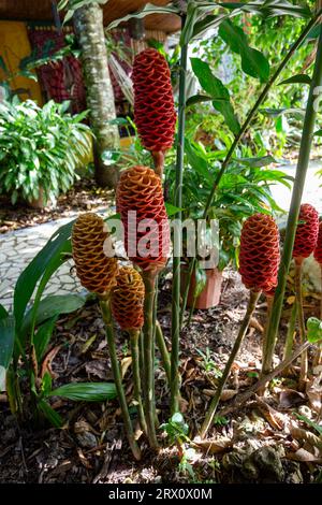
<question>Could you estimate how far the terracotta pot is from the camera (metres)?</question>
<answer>1.78 m from the camera.</answer>
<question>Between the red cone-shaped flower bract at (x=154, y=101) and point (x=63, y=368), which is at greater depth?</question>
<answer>Probably point (x=63, y=368).</answer>
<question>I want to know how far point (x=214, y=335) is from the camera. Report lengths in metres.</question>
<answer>Roughly 1.66 m from the viewpoint.</answer>
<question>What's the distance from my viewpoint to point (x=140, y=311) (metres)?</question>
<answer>I'd say 0.96 m.</answer>
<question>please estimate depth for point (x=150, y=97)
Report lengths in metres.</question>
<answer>Point (x=150, y=97) sits about 0.85 m away.</answer>
